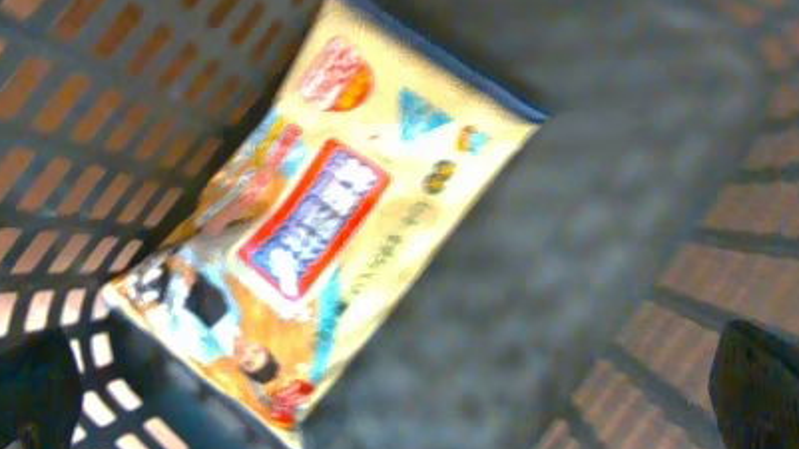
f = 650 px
<question>How far sideways must you move the gripper to be aligned with the yellow printed packet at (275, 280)?</question>
<answer>64 millimeters left</answer>
<question>Would the yellow printed packet remain out ahead of the end effector after it moves 96 millimeters forward? Yes or no?</question>
<answer>Yes</answer>
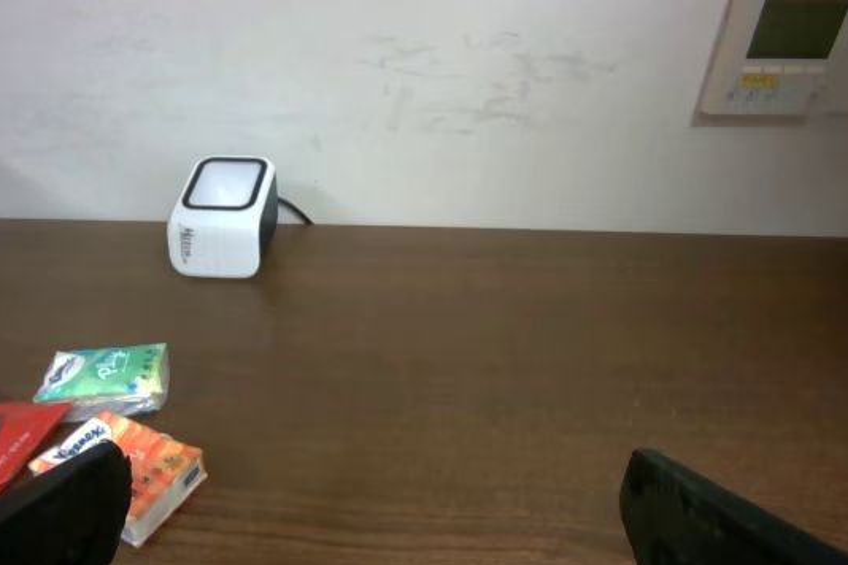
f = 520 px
<question>How far sideways must you move the gripper to be aligned with the teal packet?</question>
<answer>169 millimeters left</answer>
<question>Would the teal packet remain out ahead of the end effector after it moves 500 millimeters forward? Yes or no?</question>
<answer>No</answer>
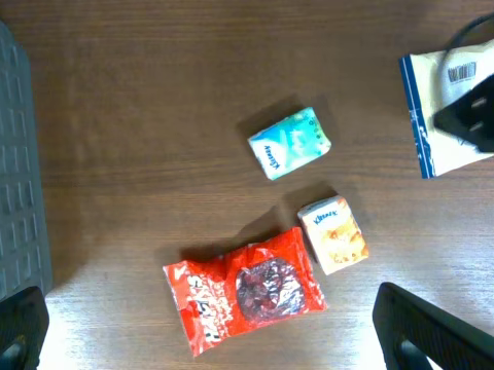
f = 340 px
<question>How far sideways must you move the gripper to be aligned with the teal packet?</question>
<answer>81 millimeters right</answer>
<question>Would the small barcode remain out ahead of the end effector after it moves 420 millimeters forward? Yes or no?</question>
<answer>No</answer>
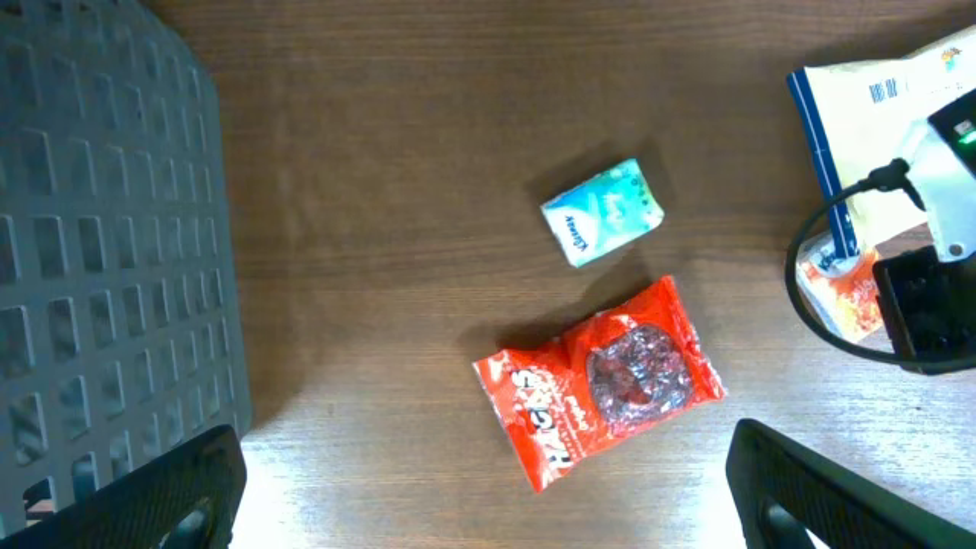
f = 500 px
<question>How far sideways must you move the gripper to be aligned with the teal packet?</question>
<answer>81 millimeters right</answer>
<question>Would the small barcode remain out ahead of the end effector after it moves 400 millimeters forward? Yes or no?</question>
<answer>No</answer>
